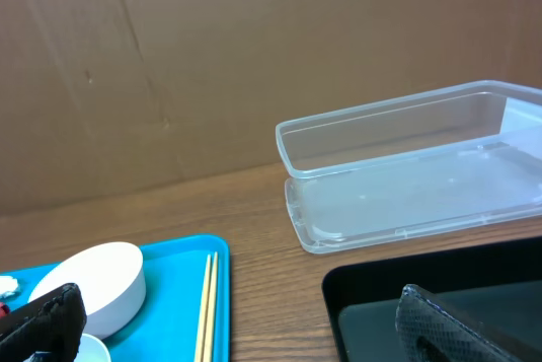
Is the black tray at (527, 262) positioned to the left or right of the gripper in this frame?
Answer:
Right
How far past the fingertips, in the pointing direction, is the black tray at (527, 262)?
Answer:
156 millimetres
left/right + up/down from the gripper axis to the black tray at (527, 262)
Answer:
Right: 247 millimetres, then down: 108 millimetres
